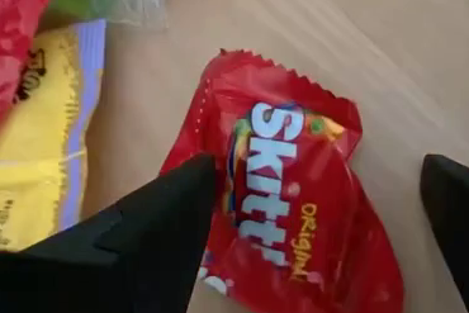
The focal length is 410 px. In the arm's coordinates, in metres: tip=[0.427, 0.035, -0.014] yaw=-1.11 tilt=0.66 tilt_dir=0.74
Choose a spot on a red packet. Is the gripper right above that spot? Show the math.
Red packet: pixel (288, 200)
Where the gripper would land: (321, 166)
Error right in the picture ≈ -0.005 m
Error up in the picture ≈ -0.010 m
Picture right, in the arm's axes = (cos(yaw), sin(yaw)) = (cos(-1.11), sin(-1.11)) = (0.445, -0.896)
Picture up, in the arm's axes = (-sin(yaw), cos(yaw)) = (0.896, 0.445)
Move = error right × picture right + error up × picture up = -0.005 × (0.445, -0.896) + (-0.010) × (0.896, 0.445) = (-0.011, 0.000) m
New position = tip + move = (0.427, 0.035) + (-0.011, 0.000) = (0.416, 0.035) m
Distance to move = √((-0.011)² + 0.000²) = 0.011 m
Lined up (within 0.02 m)? 0.011 < 0.02, so yes
